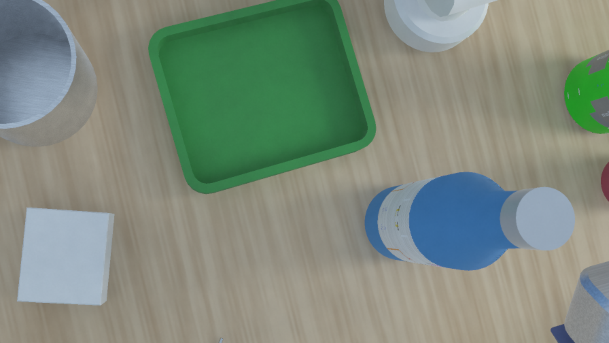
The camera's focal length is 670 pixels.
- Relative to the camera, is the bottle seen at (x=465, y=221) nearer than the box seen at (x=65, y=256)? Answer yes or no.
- Yes.
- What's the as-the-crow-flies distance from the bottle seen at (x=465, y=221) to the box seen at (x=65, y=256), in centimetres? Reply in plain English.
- It's about 27.7 centimeters.
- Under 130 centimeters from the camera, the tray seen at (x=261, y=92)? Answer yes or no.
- Yes.
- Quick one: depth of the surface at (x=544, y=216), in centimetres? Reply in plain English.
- Looks like 31.9 centimeters.
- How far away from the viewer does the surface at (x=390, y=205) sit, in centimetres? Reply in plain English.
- Its depth is about 47.7 centimeters.
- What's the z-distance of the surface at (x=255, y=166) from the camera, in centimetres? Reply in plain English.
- Approximately 52.8 centimeters.
